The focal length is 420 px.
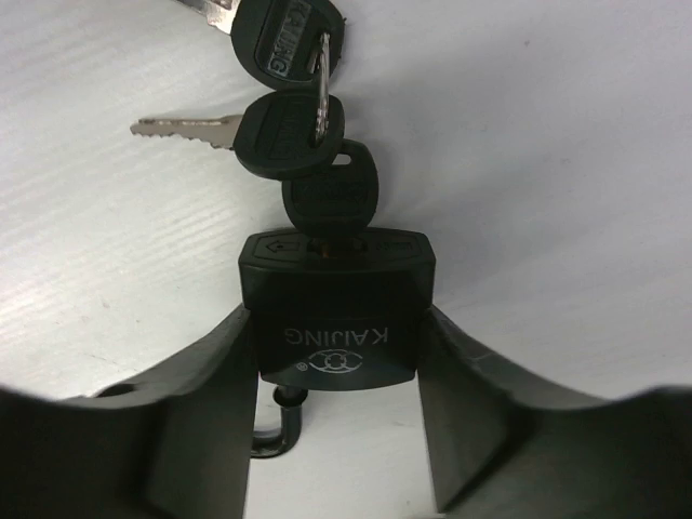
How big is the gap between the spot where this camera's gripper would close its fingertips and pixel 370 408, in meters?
0.052

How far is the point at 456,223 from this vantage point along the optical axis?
0.140m

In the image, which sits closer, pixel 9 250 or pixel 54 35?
pixel 54 35

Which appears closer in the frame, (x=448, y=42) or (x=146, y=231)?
(x=448, y=42)

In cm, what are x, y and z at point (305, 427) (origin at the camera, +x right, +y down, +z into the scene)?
(-1.7, 7.1, 17.9)

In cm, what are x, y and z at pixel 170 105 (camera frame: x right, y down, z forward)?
(-5.1, -4.5, 12.1)

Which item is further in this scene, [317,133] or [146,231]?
[146,231]

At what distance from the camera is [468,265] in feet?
0.482

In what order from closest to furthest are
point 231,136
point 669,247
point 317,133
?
point 317,133, point 231,136, point 669,247

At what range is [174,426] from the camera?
0.065m

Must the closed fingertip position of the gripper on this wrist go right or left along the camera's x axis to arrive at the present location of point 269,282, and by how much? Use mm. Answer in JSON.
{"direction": "left", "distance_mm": 20}

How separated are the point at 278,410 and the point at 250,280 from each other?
0.076 meters

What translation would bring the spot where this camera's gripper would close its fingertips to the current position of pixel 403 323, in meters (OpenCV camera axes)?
(0.019, 0.002, -0.022)

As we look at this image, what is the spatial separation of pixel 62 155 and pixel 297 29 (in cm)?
8.1

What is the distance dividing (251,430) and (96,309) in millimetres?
77

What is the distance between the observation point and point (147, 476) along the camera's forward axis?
6.1cm

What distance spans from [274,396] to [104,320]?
68 mm

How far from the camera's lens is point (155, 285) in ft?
0.481

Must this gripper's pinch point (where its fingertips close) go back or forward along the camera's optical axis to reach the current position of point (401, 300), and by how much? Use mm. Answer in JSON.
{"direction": "back", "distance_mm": 26}

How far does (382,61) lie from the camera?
118 mm

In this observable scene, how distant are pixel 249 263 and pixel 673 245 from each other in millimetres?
145

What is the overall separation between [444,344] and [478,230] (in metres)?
0.053

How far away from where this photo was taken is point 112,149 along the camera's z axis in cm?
12.6

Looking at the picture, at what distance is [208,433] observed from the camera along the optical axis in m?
0.081

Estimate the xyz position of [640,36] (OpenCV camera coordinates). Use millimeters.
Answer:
(83, -63, 117)

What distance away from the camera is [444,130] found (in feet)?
0.416

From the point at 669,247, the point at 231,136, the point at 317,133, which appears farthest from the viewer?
the point at 669,247
